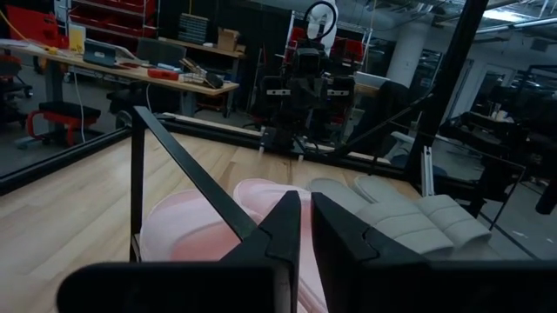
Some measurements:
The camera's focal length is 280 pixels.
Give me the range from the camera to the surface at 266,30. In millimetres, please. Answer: 4273 mm
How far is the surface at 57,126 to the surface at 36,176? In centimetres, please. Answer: 256.4 cm
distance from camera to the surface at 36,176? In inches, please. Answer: 16.9 in
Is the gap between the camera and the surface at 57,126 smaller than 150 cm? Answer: no
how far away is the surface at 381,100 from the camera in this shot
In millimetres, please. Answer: 2145 mm
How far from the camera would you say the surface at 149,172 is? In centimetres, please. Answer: 52.4 cm
